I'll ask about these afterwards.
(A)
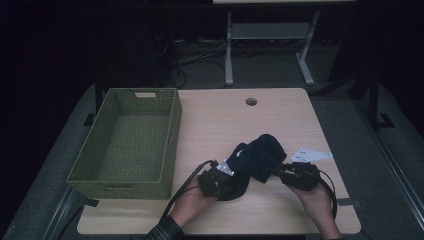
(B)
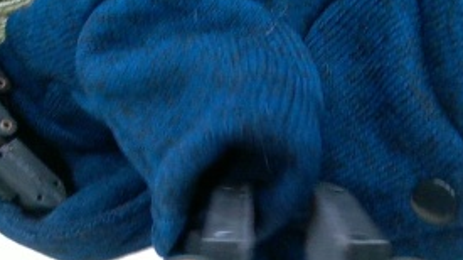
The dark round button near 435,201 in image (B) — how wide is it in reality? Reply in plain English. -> The dark round button near 435,201 in image (B) is approximately 1.3 cm in width.
